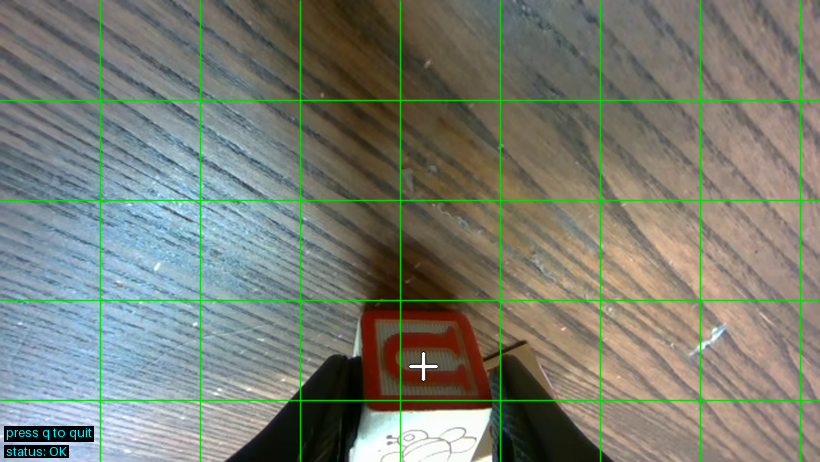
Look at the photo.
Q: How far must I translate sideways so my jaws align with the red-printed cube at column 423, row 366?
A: right 4 millimetres
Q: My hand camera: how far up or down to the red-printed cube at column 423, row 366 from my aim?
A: up 4 millimetres
